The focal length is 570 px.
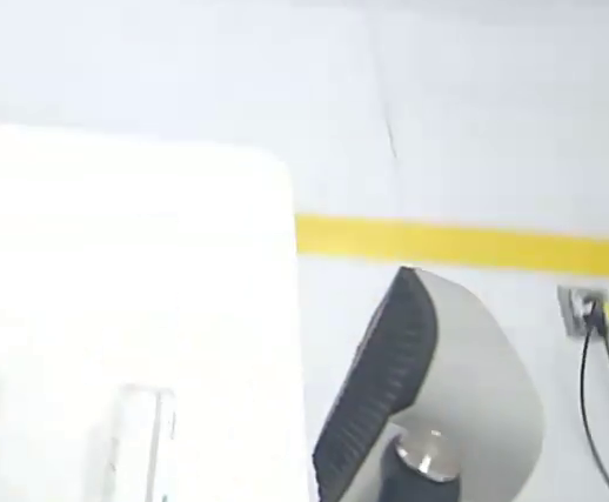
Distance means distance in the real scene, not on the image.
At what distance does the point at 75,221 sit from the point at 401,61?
130.4 centimetres

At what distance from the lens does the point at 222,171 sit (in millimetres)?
470

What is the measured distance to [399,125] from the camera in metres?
1.48

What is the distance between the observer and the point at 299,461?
40.6 cm

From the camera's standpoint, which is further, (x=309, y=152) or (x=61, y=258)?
(x=309, y=152)

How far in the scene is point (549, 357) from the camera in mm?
1359

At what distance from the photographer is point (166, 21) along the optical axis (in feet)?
4.50

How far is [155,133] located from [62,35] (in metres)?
0.35

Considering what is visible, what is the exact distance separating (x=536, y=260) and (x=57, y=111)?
44.21 inches

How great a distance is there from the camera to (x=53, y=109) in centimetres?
116.8

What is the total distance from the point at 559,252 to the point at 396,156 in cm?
41.6

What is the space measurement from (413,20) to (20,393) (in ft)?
5.05

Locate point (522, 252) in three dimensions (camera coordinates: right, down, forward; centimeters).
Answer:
(47.3, 1.3, 144.7)

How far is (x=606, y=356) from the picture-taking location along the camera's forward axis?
4.616 ft

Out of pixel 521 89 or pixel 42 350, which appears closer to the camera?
pixel 42 350

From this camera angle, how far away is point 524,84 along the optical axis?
167.6 cm

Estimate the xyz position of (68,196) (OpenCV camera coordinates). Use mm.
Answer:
(-179, -38, 417)

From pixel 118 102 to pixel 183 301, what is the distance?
945 mm

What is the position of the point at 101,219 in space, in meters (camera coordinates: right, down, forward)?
(-0.153, -0.020, 0.421)

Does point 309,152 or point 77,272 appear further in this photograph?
point 309,152

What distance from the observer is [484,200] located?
1474 millimetres
